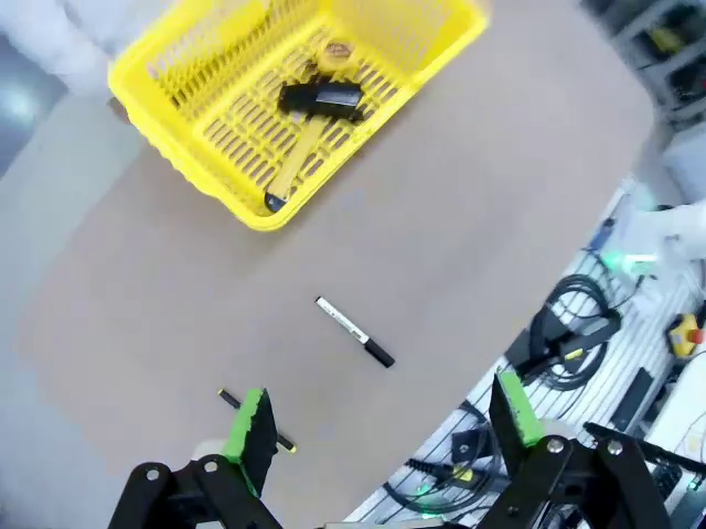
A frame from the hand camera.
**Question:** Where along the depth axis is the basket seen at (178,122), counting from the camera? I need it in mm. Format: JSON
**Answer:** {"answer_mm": 469}

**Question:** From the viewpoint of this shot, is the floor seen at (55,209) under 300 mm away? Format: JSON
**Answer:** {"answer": false}

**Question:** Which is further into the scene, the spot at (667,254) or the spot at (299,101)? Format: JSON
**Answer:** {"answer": "spot at (667,254)"}

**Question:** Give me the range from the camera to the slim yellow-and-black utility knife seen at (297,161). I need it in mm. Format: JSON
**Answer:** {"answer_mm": 525}

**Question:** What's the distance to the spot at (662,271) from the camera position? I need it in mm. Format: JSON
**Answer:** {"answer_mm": 670}

